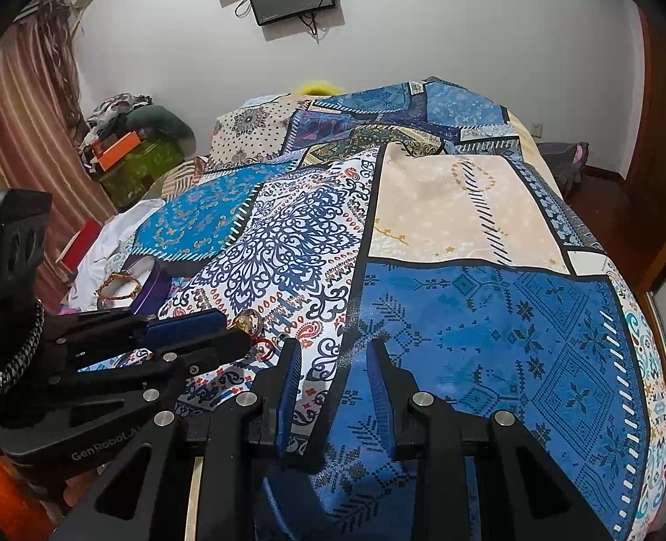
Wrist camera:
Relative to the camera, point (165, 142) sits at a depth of 139.0 cm.
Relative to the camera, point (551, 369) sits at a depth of 10.7 cm.
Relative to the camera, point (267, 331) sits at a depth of 16.1 cm.
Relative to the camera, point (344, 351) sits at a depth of 14.1 cm.
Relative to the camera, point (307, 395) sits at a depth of 12.1 cm.
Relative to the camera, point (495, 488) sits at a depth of 4.3 cm.
